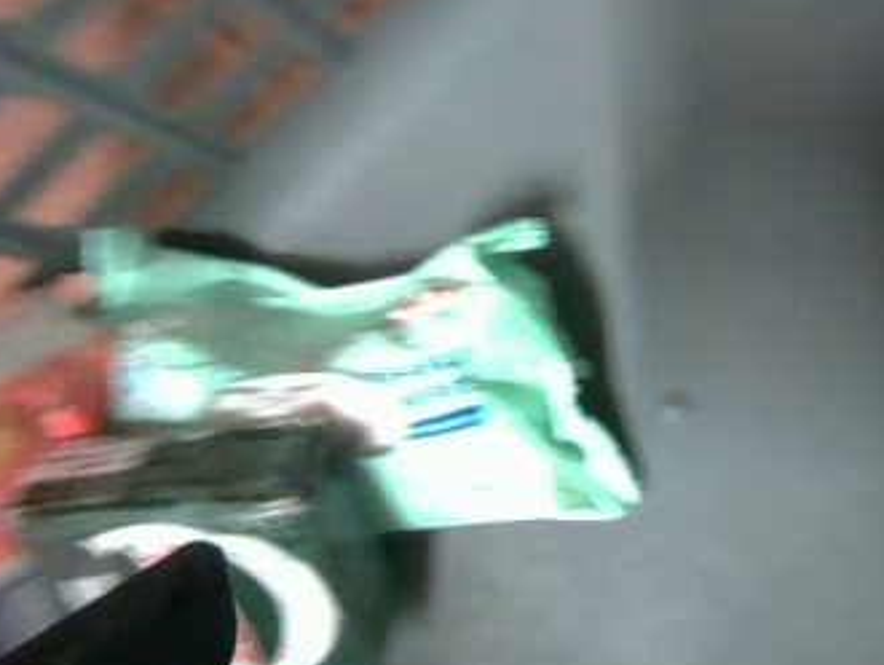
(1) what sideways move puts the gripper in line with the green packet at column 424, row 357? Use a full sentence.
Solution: With respect to the gripper tips, the lateral displacement of the green packet at column 424, row 357 is 3 cm to the left.
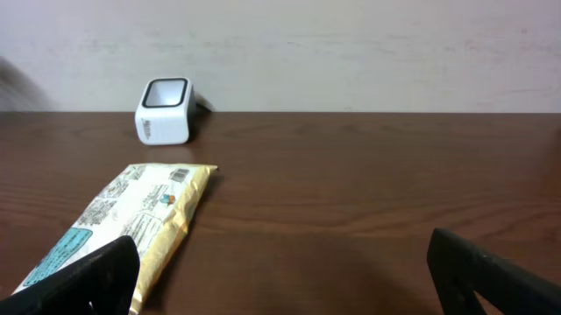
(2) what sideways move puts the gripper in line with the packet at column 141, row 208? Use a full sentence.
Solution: With respect to the gripper tips, the lateral displacement of the packet at column 141, row 208 is 15 cm to the left.
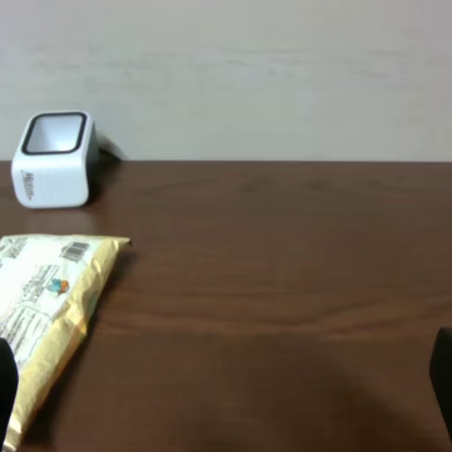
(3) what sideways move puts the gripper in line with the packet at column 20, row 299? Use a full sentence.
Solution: With respect to the gripper tips, the lateral displacement of the packet at column 20, row 299 is 15 cm to the left.
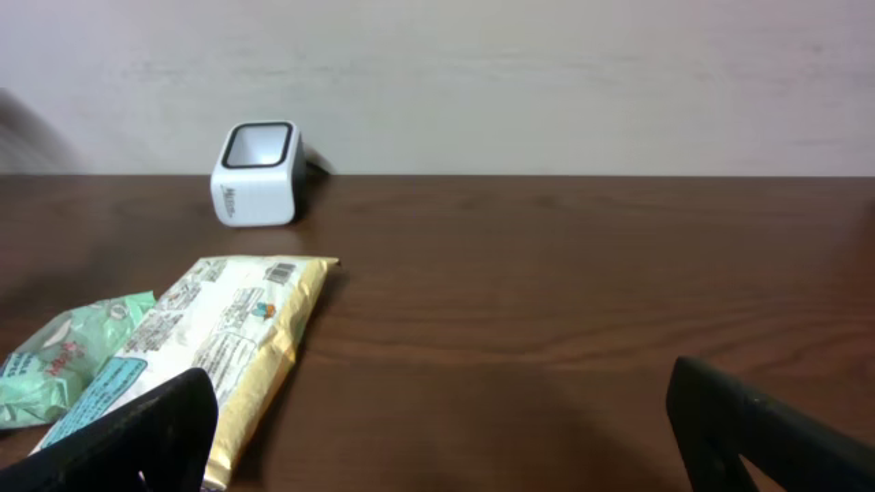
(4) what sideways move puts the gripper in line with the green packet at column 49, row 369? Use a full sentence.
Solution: With respect to the gripper tips, the lateral displacement of the green packet at column 49, row 369 is 24 cm to the left.
